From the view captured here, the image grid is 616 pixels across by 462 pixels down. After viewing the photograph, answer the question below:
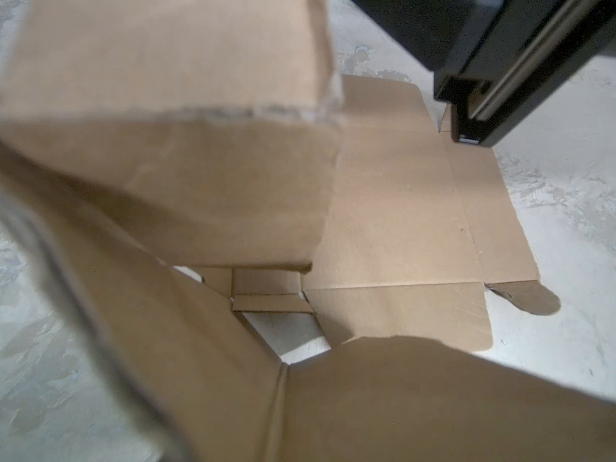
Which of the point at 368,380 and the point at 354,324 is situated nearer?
the point at 368,380

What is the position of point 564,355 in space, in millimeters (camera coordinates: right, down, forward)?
(203, 91, 208)

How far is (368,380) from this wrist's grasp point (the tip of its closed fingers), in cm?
6.1

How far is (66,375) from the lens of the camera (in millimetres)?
147

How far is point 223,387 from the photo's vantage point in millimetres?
81

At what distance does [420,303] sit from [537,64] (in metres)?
0.16

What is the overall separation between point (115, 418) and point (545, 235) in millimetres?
359

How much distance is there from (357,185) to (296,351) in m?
0.13

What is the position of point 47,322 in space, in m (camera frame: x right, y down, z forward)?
(-0.154, 0.051, 0.153)

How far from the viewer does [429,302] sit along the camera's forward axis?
0.658 feet

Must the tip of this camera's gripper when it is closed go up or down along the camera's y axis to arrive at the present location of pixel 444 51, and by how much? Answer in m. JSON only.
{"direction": "up", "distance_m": 0.089}

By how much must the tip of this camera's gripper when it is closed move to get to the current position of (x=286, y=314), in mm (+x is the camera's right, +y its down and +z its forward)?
(-14, 5, 83)

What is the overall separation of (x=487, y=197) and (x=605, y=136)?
0.738 ft

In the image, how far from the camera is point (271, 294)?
0.18 m

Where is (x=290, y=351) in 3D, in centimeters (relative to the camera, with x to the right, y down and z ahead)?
(-1.2, 7.3, 17.2)

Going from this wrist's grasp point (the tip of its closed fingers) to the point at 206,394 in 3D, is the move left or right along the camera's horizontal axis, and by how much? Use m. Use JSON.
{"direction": "left", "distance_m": 0.027}

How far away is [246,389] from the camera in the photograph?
0.313 ft

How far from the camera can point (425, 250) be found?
0.21 meters

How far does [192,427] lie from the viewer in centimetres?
6.3

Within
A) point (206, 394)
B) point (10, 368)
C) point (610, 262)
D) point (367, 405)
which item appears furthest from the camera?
point (610, 262)

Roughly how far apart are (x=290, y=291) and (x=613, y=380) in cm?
26.4

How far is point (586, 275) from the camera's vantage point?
0.785 feet

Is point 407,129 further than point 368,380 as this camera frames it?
Yes

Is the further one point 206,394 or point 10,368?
point 10,368

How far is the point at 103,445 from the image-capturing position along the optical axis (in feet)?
0.46

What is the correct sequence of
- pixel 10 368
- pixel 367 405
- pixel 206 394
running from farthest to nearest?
pixel 10 368 > pixel 367 405 > pixel 206 394

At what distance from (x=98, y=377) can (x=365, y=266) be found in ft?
0.59
